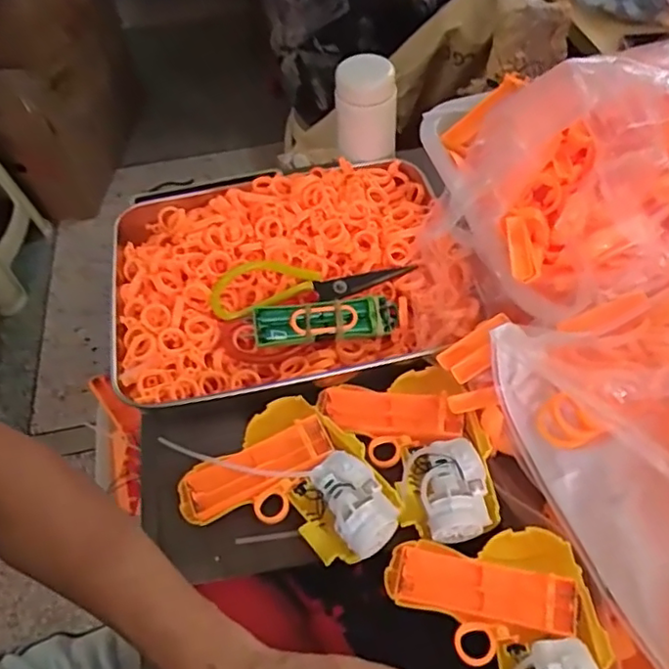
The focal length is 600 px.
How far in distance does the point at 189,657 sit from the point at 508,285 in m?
0.33

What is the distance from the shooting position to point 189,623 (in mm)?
361

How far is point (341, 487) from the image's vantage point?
41.4 centimetres

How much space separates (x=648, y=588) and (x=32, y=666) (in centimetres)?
47.7

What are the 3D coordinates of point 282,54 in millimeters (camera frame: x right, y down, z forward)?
(-91, -486, 1044)

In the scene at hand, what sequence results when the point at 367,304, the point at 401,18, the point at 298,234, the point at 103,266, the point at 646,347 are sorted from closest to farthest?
the point at 646,347, the point at 367,304, the point at 298,234, the point at 401,18, the point at 103,266

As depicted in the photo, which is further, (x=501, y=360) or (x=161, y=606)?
(x=501, y=360)

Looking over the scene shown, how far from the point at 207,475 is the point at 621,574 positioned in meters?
0.28

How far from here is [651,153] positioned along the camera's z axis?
40.7cm

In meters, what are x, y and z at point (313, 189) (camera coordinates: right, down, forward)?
(-0.019, -0.133, 0.550)

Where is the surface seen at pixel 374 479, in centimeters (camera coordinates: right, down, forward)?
(2.8, 10.2, 42.3)

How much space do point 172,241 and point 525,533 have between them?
39.1cm

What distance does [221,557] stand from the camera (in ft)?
1.42

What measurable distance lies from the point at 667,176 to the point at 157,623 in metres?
0.44

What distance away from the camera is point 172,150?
1885 mm

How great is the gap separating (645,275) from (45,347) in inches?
54.50

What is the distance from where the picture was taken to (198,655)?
35.5cm

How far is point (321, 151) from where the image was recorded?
818 mm

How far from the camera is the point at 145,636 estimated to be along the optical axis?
13.99 inches

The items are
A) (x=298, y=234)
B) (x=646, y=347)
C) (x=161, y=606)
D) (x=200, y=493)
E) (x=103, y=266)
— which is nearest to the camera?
(x=161, y=606)

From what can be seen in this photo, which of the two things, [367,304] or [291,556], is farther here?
[367,304]

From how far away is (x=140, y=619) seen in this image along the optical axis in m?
0.35
